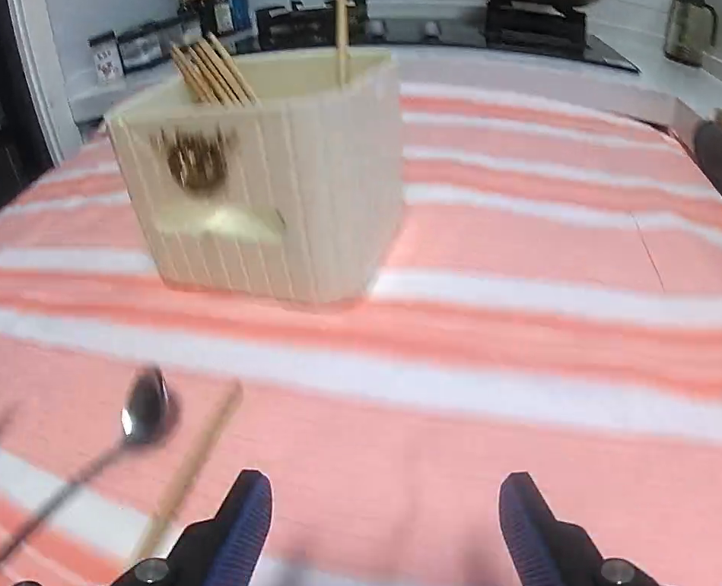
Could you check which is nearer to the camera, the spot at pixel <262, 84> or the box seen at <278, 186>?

box seen at <278, 186>

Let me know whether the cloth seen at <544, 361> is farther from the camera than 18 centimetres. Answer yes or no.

Yes.

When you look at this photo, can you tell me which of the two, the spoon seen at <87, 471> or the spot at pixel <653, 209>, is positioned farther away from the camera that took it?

spot at pixel <653, 209>

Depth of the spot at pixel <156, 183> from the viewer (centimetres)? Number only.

25.3

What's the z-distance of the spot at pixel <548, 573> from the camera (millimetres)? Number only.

73

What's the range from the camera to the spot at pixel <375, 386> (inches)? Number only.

9.0

